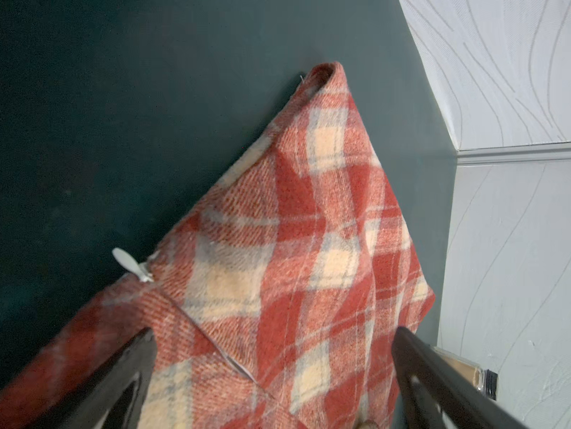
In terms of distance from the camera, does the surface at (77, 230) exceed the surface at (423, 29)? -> nope
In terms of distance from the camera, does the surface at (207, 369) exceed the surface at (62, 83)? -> yep
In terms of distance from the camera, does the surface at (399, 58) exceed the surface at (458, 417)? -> yep
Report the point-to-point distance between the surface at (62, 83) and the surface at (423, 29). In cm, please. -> approximately 42.5 centimeters
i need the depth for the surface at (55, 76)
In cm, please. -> approximately 7.9 centimeters
